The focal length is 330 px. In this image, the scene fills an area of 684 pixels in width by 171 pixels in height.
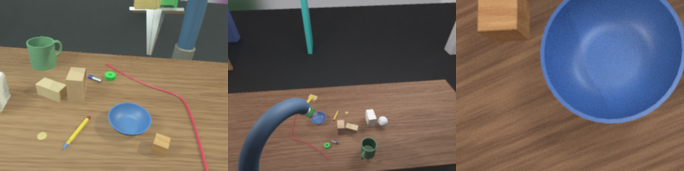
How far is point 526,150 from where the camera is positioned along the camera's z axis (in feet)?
0.905

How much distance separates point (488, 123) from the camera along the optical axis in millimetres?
286

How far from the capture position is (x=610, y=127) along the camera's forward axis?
0.266m

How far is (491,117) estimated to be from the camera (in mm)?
286

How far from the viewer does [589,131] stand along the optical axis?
26.9 centimetres

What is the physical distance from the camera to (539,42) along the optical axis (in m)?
0.287

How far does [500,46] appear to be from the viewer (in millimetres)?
294
